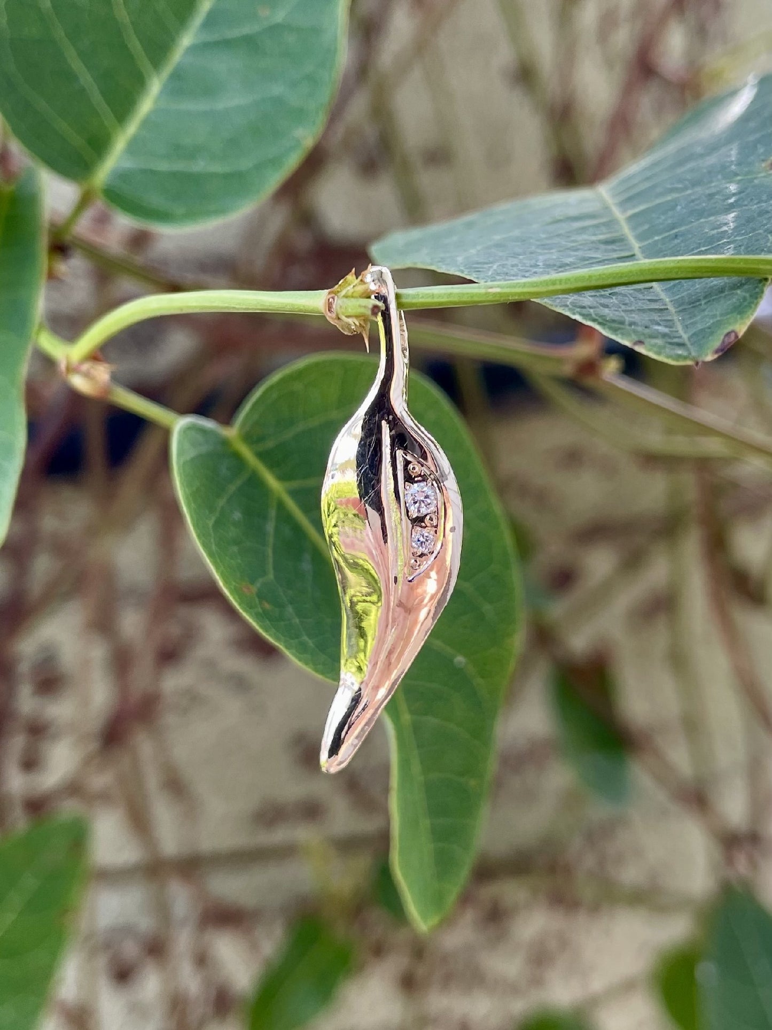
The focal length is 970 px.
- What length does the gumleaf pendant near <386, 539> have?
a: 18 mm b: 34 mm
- b
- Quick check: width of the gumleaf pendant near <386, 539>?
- 9 mm
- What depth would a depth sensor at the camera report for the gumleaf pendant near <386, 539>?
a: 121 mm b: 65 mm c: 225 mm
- b
